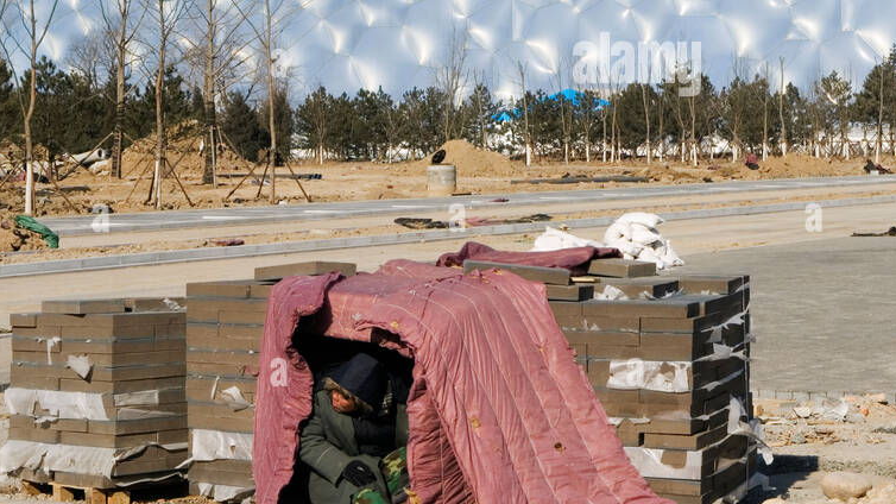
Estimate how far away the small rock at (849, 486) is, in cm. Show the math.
Endpoints: (820, 486), (872, 486)
Real size ≈ 25.1 cm
Size in the image = 872 - 820 = 52 px
Focal length ≈ 1520 px
Depth = focal length · real size / size in the image = 1520 · 25.1 / 52 = 733.7 cm
